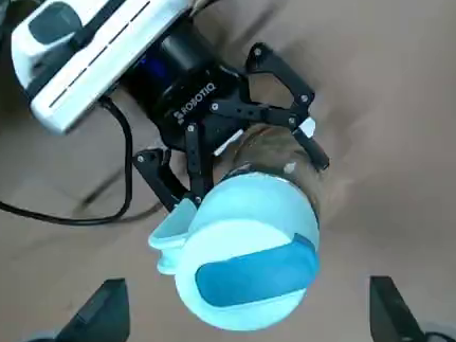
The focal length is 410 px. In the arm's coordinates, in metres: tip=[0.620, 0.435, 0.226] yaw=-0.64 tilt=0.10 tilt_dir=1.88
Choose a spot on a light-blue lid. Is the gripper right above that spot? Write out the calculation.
Light-blue lid: at (247, 252)
Where the gripper would land: (258, 261)
Error right in the image ≈ -0.005 m
Error up in the image ≈ 0.004 m
Image right, in the arm's axes = (cos(yaw), sin(yaw)) = (cos(-0.64), sin(-0.64)) = (0.802, -0.597)
Image up, in the arm's axes = (-sin(yaw), cos(yaw)) = (0.597, 0.802)
Move = error right × image right + error up × image up = -0.005 × (0.802, -0.597) + 0.004 × (0.597, 0.802) = (-0.002, 0.006) m
Goal = tip + move = (0.620, 0.435) + (-0.002, 0.006) = (0.618, 0.441) m
Length of the move = √((-0.002)² + 0.006²) = 0.006 m
Lined up (within 0.02 m)? 0.006 < 0.02, so yes
